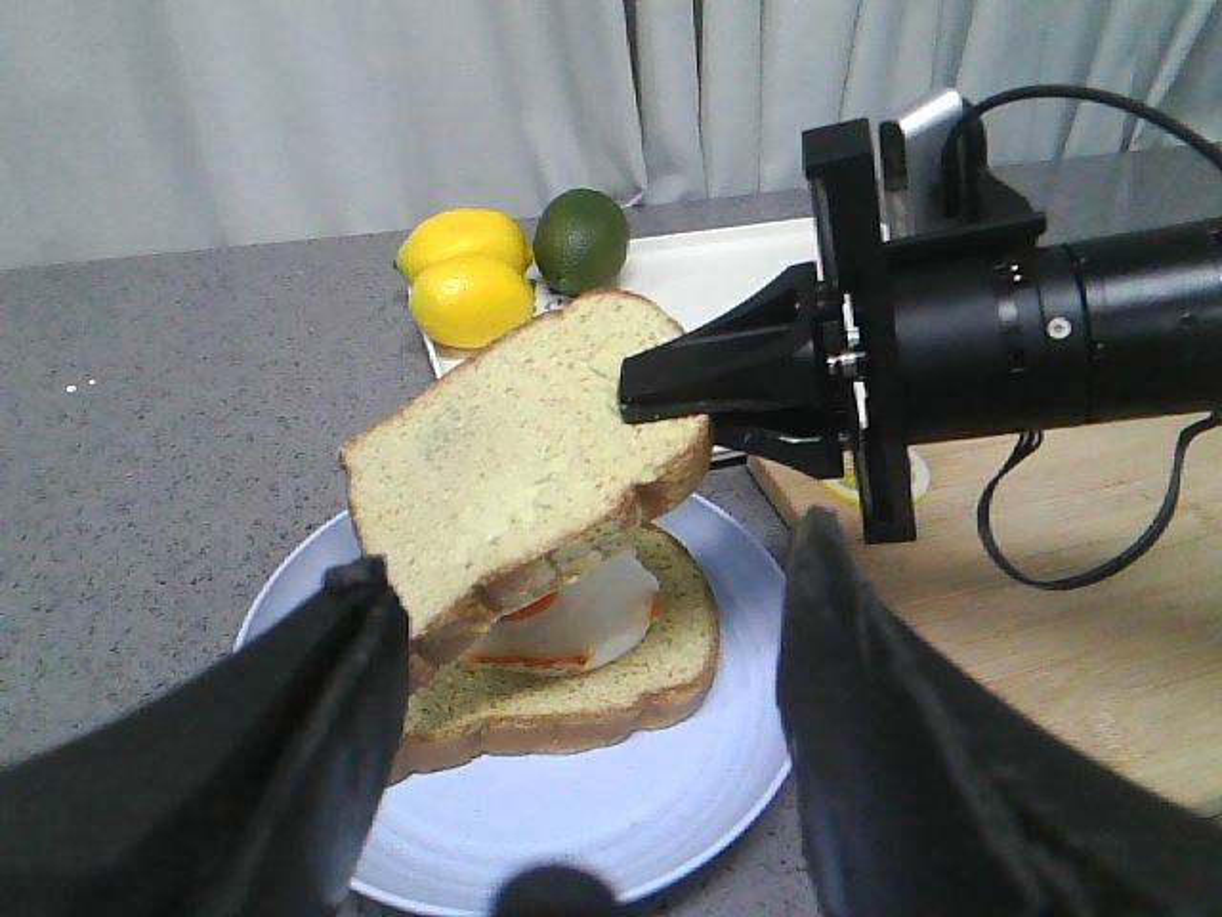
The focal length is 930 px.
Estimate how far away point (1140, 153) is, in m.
0.906
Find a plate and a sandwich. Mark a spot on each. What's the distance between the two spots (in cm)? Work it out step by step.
Plate: pixel (638, 810), depth ~ 34.0 cm
Sandwich: pixel (506, 495), depth ~ 31.7 cm
Offset in the image plane ~ 12.4 cm
Depth offset = 34.0 - 31.7 = 2.3 cm
Straight-line distance = sqrt(offset in the image plane**2 + depth offset**2) = sqrt(12.4**2 + 2.3**2) = 12.6 cm
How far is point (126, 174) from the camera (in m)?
0.667
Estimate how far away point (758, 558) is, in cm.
41.3
